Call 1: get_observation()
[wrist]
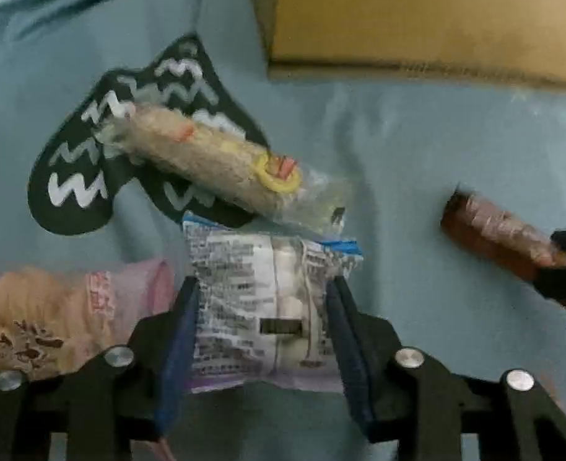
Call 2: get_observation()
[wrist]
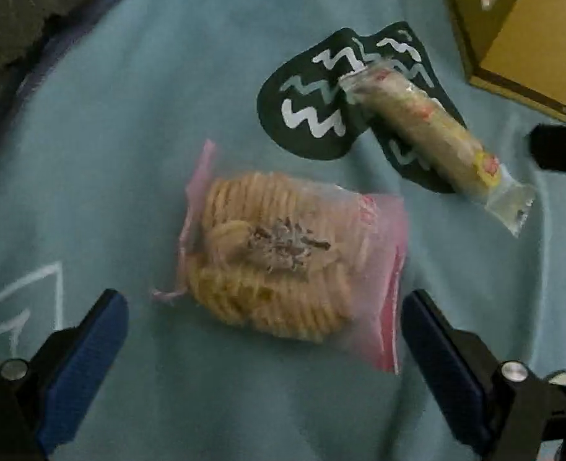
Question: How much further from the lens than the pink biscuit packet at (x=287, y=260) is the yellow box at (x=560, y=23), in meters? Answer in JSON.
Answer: {"value_m": 0.026}

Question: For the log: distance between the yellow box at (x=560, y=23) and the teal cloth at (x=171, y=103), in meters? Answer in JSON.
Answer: {"value_m": 0.261}

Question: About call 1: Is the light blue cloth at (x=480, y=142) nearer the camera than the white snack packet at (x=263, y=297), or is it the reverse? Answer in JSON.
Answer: {"value": "white snack packet"}

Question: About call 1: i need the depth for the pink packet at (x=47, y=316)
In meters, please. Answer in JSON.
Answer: {"value_m": 0.125}

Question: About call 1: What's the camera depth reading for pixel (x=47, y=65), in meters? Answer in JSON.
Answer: {"value_m": 0.219}

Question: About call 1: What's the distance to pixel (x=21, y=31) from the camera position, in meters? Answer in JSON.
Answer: {"value_m": 0.228}

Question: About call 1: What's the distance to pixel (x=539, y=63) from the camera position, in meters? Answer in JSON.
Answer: {"value_m": 0.236}

